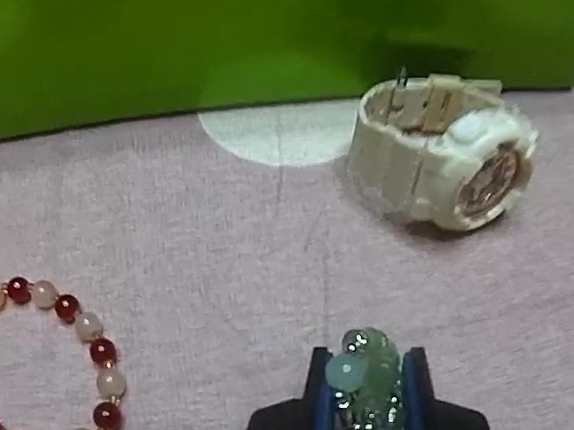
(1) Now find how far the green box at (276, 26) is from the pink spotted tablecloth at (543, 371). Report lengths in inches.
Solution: Approximately 5.7 in.
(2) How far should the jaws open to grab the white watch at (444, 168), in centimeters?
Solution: roughly 6.0 cm
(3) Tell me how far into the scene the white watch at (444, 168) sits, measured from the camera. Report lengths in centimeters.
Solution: The camera is 16.1 cm from the white watch at (444, 168).
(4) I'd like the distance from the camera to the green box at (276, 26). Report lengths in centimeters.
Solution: The depth is 17.9 cm.
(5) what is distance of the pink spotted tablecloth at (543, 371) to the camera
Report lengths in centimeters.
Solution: About 16.1 cm.
